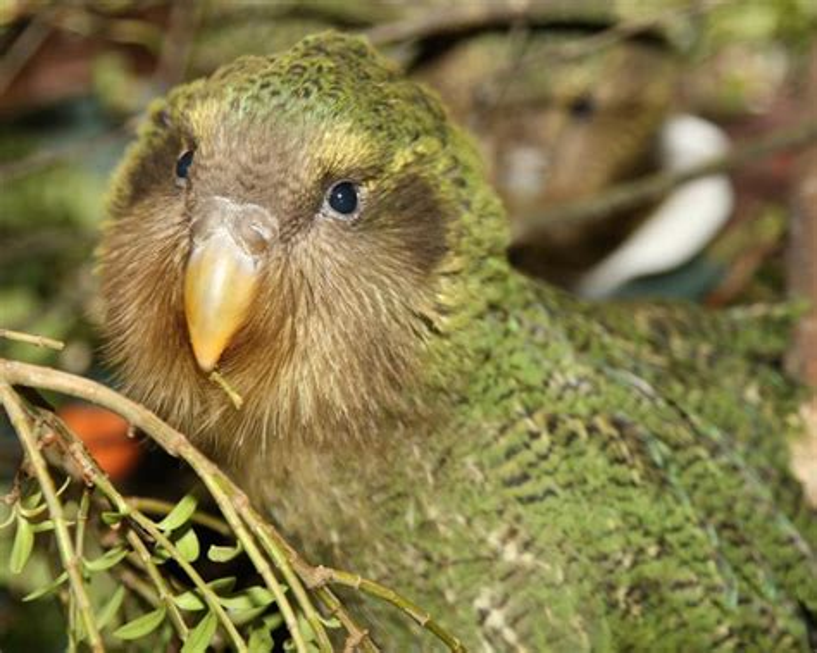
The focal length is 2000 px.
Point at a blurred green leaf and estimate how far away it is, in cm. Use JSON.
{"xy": [21, 545], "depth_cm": 44.1}
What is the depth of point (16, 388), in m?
0.447
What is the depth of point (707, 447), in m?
0.610
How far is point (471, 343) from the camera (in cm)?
54.8
